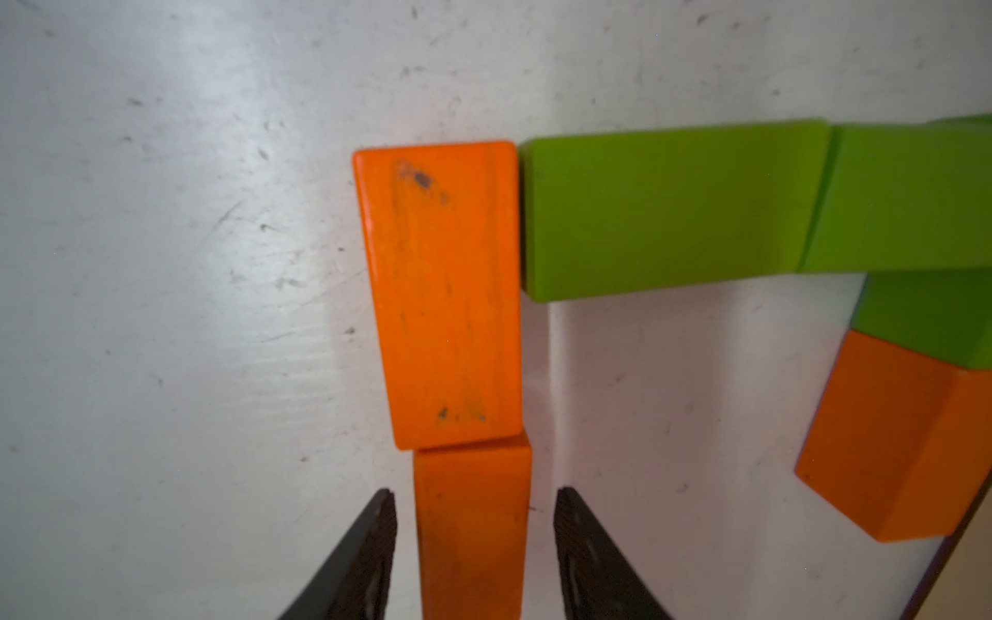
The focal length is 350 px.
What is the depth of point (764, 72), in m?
0.092
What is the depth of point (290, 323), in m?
0.098
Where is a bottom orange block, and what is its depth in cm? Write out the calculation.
Position in the image: (470, 481)
Endpoints: (417, 526), (526, 526)
Apparent span = 526 − 417 = 109 px
Actual span ≈ 2.8 cm
Depth = focal length × actual span ÷ apparent span = 350 × 2.8 ÷ 109 = 9.0 cm
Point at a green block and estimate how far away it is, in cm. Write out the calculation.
Position in the image: (652, 210)
Endpoints: (524, 221), (815, 201)
Apparent span = √((815 − 524)² + (221 − 201)²) = 292 px
Actual span ≈ 6.2 cm
Depth = focal length × actual span ÷ apparent span = 350 × 6.2 ÷ 292 = 7.4 cm
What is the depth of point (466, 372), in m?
0.075
